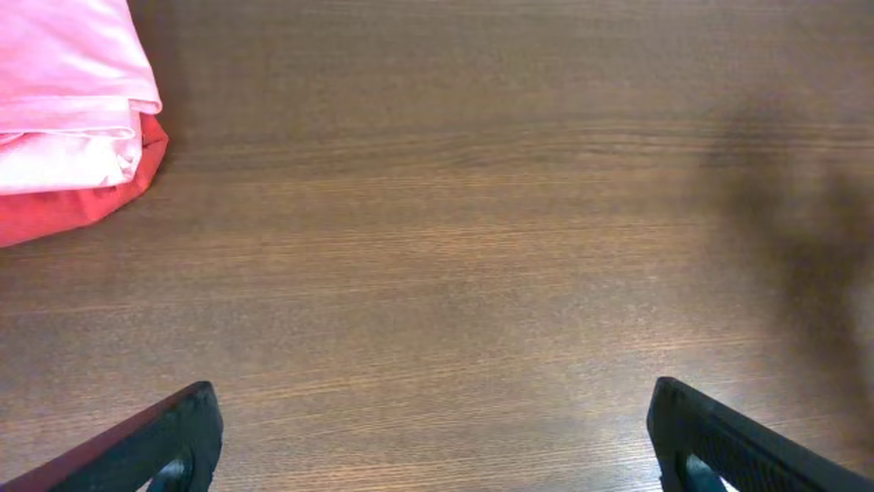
Which direction, left or right, aligns the end effector with the pink cloth near (77, 81)?
left
How far ahead, along the approach direction, is the pink cloth near (77, 81) from the gripper fingers, in cm? Leave out the unit.
26.2
Self-check: in my camera frame, up or down to aim at the pink cloth near (77, 81)?
up
